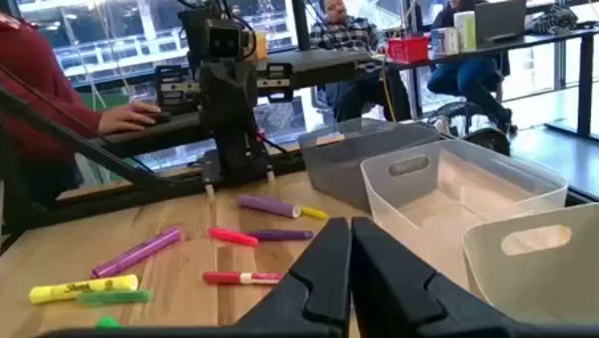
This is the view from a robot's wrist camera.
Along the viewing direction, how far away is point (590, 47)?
Roughly 2.85 m.
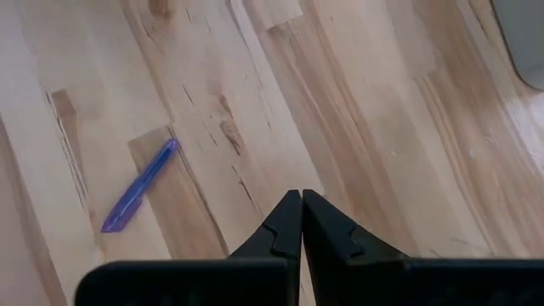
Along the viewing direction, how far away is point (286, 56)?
Roughly 0.23 m.
